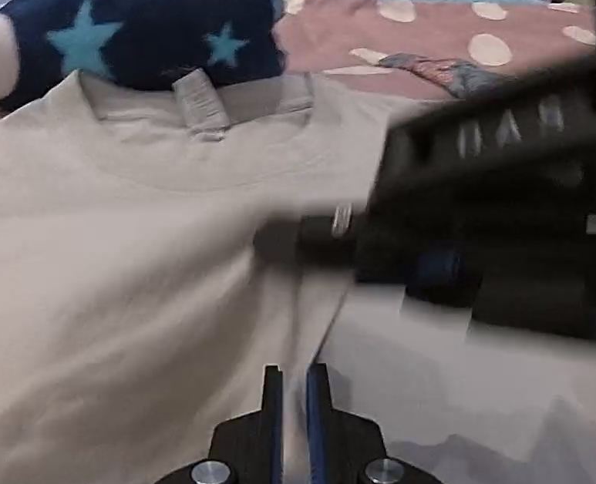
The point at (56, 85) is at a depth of 27.6 cm.
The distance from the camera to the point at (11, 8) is 25.5 cm.
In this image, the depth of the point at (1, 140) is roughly 24.9 cm.
